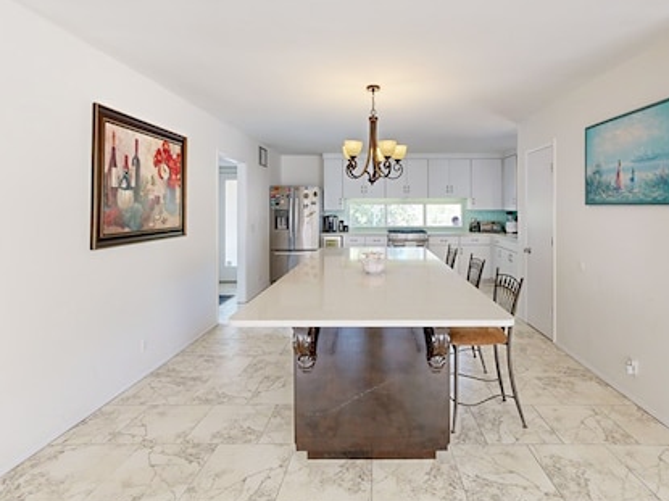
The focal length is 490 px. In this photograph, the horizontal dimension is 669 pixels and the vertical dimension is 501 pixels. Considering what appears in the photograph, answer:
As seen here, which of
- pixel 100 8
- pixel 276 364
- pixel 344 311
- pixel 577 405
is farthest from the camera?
pixel 276 364

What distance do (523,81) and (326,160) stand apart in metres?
4.84

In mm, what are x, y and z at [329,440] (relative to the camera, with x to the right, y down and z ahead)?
(-16, 924, 2391)

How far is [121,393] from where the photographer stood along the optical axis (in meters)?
3.43

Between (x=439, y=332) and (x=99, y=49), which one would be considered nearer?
(x=439, y=332)

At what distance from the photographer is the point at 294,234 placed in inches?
302

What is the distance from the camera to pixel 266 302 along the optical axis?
2.27 m

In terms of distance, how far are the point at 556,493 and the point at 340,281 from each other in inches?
60.9

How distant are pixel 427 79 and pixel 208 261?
2885mm

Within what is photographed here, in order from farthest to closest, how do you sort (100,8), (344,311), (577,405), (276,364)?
(276,364), (577,405), (100,8), (344,311)

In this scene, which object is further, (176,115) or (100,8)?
(176,115)

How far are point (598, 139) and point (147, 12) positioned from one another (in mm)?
3021

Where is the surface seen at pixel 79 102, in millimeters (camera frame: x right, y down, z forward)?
(-1484, -873, 2981)

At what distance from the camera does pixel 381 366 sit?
237cm

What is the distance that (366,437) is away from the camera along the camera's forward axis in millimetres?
2380

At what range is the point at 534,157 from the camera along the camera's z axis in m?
4.82

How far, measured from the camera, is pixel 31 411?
262 centimetres

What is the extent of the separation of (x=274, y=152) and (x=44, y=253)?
5333 millimetres

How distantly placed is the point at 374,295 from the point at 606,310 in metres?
2.00

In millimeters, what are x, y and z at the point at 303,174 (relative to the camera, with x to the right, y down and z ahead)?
(-487, -1263, 8153)

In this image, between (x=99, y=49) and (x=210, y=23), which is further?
(x=99, y=49)

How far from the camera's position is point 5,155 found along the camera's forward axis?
242 cm

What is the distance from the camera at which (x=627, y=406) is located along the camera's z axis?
9.62 ft
